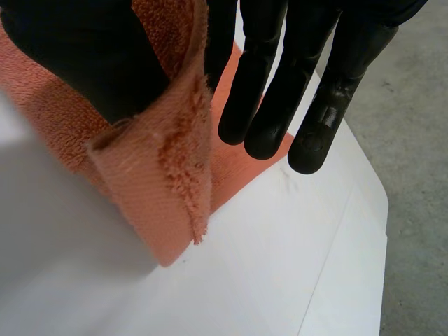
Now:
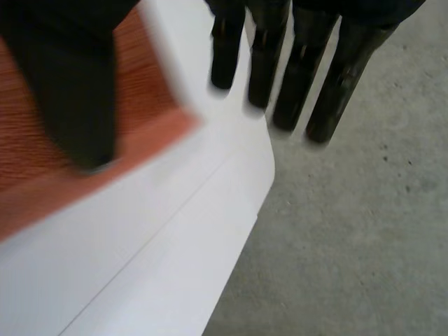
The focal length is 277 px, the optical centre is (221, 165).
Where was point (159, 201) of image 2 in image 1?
[325, 231]
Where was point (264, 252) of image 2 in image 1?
[398, 276]
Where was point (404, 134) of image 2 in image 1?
out of view
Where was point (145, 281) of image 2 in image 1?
[335, 286]
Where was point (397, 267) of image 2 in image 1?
out of view
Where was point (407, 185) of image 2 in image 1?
out of view
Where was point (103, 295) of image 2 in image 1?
[319, 293]
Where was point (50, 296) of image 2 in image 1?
[299, 291]
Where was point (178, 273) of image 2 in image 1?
[351, 282]
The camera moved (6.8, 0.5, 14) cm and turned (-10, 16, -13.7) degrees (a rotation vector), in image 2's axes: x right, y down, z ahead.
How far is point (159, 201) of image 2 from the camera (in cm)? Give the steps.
Same point in image 1: (325, 231)
Lens distortion: small
With the camera's turn undone = (325, 231) rotated by (10, -16, 13.7) degrees = (231, 191)
Parallax in x = 231 - 159 = 72 px
Pixels from centre = 231 - 221 = 10 px
Depth = (focal length · move right - pixels from centre · move ahead) / parallax = (277 · 6.8 - 10 · 14) / 72 = (1883.6 - 140) / 72 = 1743.6 / 72 = 24.2 cm
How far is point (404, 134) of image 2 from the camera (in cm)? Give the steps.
Same point in image 1: out of view, so can't triangulate
Depth by eye ≈ 48.1 cm
